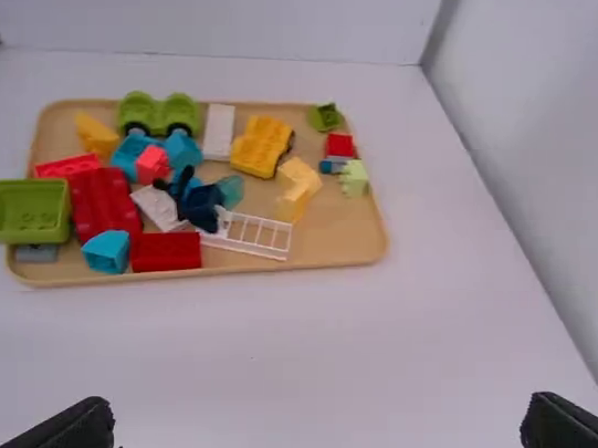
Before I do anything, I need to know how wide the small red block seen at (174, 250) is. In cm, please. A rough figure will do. 4 centimeters
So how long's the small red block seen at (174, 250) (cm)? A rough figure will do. 6 centimeters
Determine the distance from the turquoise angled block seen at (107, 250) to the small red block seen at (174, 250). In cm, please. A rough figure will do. 6 centimeters
